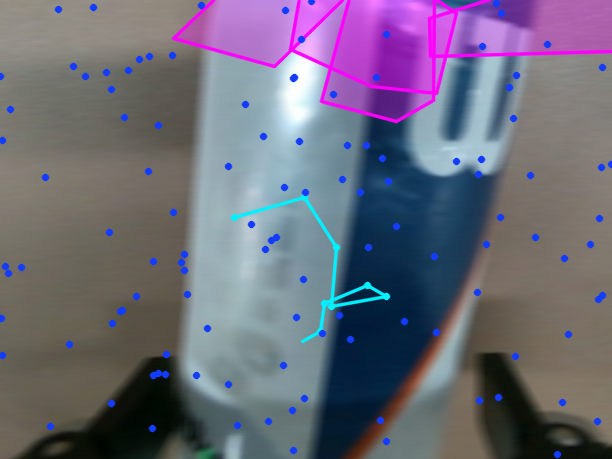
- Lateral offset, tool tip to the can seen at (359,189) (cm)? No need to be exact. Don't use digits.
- Right by one centimetre
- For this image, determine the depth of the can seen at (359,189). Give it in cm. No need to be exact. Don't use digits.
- Ten centimetres
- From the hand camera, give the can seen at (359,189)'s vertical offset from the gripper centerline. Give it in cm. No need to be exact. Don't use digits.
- Up by six centimetres
